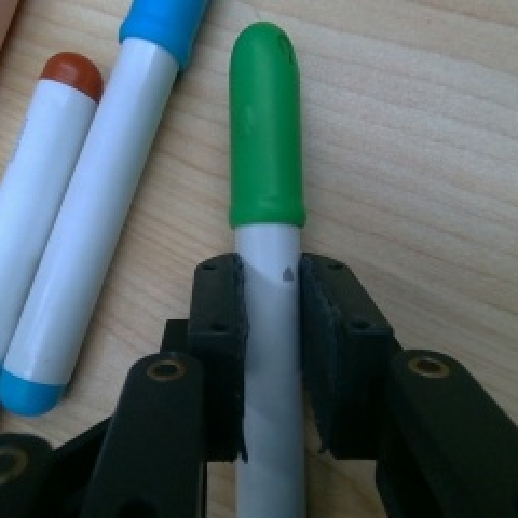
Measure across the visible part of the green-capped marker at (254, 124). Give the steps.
Real size ≈ 1.2 cm
Endpoints: (231, 125), (297, 123)
Size in the image = √((297 - 231)² + (125 - 123)²) = 66 px
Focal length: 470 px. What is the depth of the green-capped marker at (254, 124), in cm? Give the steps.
Distance = focal length × real size / size in the image = 470 × 1.2 / 66 = 8.5 cm
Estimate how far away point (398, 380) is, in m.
0.064
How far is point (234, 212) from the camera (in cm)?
8.8
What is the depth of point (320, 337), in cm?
7.7
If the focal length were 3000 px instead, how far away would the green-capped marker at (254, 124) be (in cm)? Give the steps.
Distance = focal length × real size / size in the image = 3000 × 1.2 / 66 = 54.5 cm
